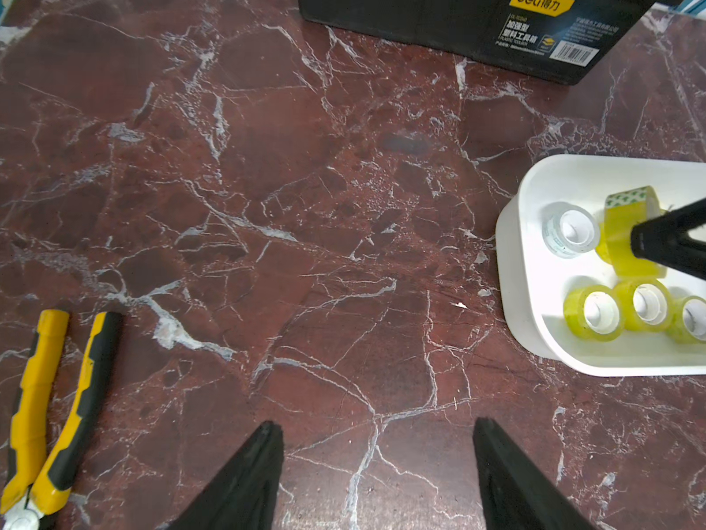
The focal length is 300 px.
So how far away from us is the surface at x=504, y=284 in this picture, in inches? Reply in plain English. I'd say 9.9 inches.
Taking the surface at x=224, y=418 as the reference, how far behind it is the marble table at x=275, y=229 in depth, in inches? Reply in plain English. Around 1.5 inches, I think.
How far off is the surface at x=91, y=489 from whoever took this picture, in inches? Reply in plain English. 9.0 inches.
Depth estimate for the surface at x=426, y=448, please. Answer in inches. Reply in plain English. Looks like 9.4 inches.
